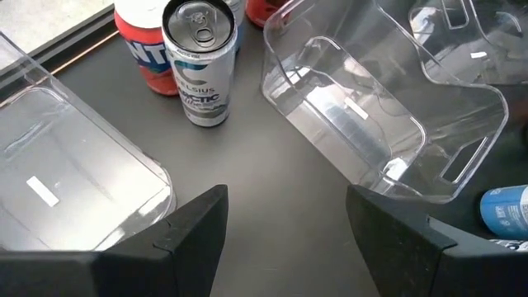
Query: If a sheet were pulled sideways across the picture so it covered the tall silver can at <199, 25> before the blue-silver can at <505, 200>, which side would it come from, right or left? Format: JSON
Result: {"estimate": "left"}
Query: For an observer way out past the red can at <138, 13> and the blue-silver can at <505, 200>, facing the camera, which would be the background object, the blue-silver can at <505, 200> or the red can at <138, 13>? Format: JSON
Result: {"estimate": "the red can"}
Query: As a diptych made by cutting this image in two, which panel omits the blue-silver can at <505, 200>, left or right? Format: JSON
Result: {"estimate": "left"}
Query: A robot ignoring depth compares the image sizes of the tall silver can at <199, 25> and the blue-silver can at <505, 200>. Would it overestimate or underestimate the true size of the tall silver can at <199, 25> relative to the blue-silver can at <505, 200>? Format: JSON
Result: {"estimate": "overestimate"}
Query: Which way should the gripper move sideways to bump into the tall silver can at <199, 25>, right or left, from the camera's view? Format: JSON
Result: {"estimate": "left"}
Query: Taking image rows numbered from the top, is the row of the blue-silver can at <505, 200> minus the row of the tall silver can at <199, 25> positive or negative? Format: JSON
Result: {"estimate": "positive"}
